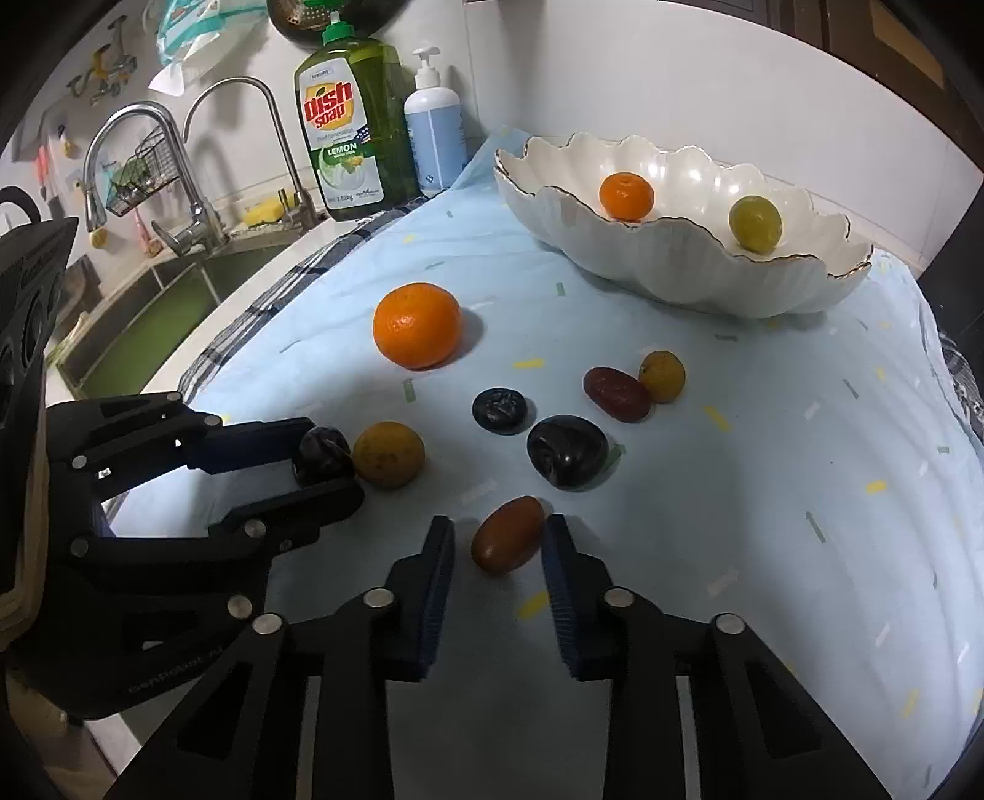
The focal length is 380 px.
Which one is closer up, the orange fruit located at [418, 320] or the reddish-brown oval fruit located at [507, 540]? Answer in a sentence. -> In this photo, of the orange fruit located at [418, 320] and the reddish-brown oval fruit located at [507, 540], the one closer to the camera is the reddish-brown oval fruit.
Which one is closer up, the white scalloped bowl located at [681, 256] or the green fruit located at [756, 223]? Answer in a sentence. -> In this photo, of the white scalloped bowl located at [681, 256] and the green fruit located at [756, 223], the one closer to the camera is the white scalloped bowl.
narrower than 0.03 m, the reddish-brown oval fruit located at [507, 540]? (yes/no) -> Yes.
In the real world, how long is the reddish-brown oval fruit located at [507, 540]? Answer in a sentence. -> Judging from the image, the reddish-brown oval fruit located at [507, 540] is about 0.029 m long.
Could you work out the distance between the reddish-brown oval fruit located at [507, 540] and the green fruit located at [756, 223]? Answer in a sentence. -> The straight-line distance between the reddish-brown oval fruit located at [507, 540] and the green fruit located at [756, 223] is 0.296 m.
open gripper how much for the orange fruit located at [418, 320]? Answer in a sentence. -> The breadth of the orange fruit located at [418, 320] is about 0.043 m.
